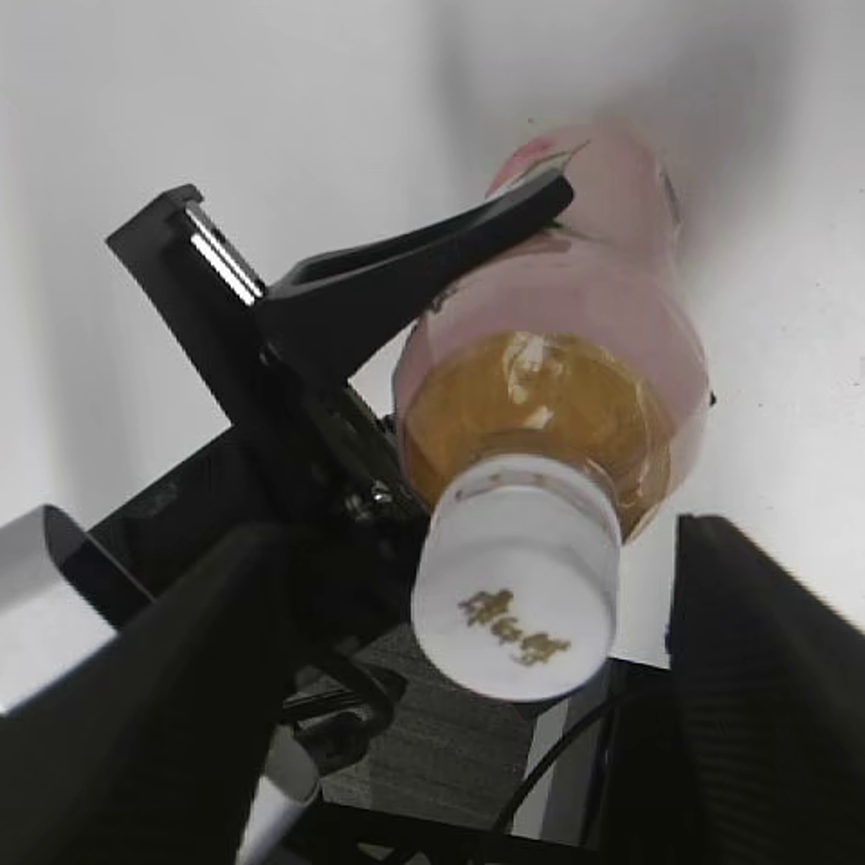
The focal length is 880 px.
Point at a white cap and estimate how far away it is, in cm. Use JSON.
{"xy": [514, 595], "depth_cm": 13.7}
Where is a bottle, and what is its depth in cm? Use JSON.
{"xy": [550, 382], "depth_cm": 17.3}
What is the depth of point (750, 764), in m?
0.091
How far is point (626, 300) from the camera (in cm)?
19.0
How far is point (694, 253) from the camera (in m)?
0.318
